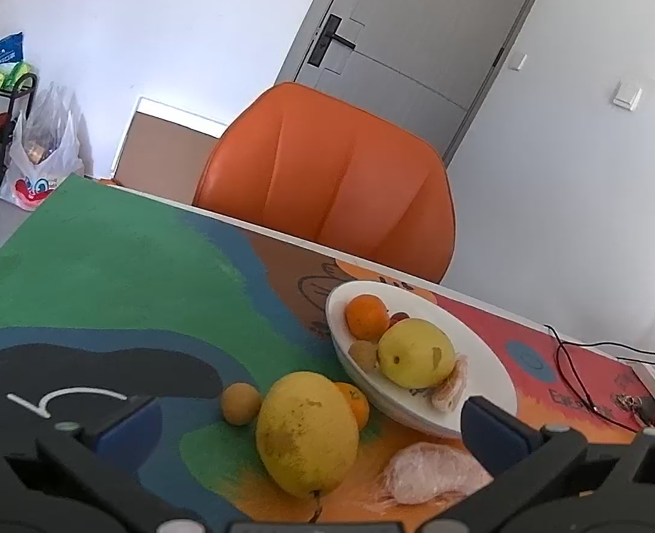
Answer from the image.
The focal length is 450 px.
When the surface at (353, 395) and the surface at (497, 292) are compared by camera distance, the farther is the surface at (497, 292).
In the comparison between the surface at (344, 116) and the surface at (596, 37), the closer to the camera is the surface at (344, 116).
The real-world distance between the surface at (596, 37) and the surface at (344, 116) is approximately 1.22 m.
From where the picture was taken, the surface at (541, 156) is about 1.47 m away.
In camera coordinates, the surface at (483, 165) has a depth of 1.80 m.
